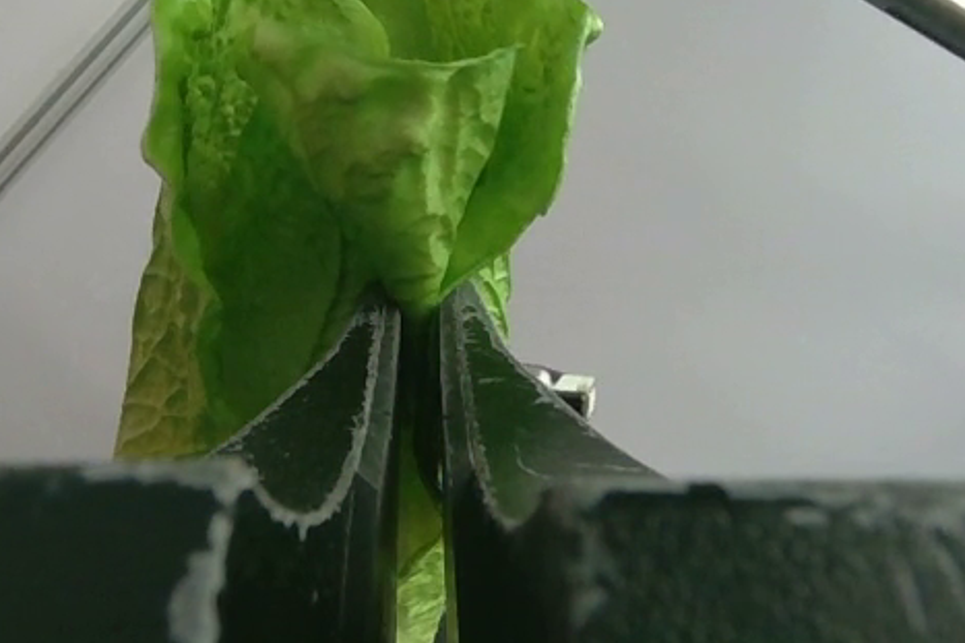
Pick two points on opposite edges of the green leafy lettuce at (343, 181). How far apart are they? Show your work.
Real span: about 5.9 cm
Edges: (153, 166), (551, 198)
Apparent span = sqrt((551 - 153)^2 + (198 - 166)^2) = 399 px
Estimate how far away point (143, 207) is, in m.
0.910
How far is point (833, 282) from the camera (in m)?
0.807
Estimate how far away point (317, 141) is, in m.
0.121
